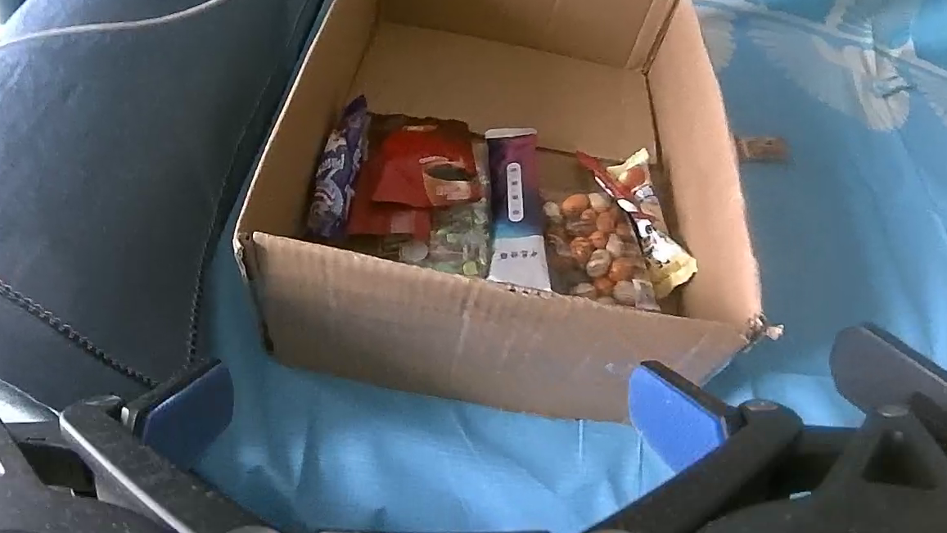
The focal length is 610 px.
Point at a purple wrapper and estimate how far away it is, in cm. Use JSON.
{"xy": [337, 171], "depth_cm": 41.8}
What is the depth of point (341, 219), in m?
0.40
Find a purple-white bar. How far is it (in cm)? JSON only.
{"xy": [515, 212], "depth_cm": 41.0}
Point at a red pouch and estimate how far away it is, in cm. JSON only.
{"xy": [419, 179], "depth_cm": 41.9}
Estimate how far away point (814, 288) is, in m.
0.46
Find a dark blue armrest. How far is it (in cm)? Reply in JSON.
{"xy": [83, 163], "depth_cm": 29.3}
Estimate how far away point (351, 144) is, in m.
0.43
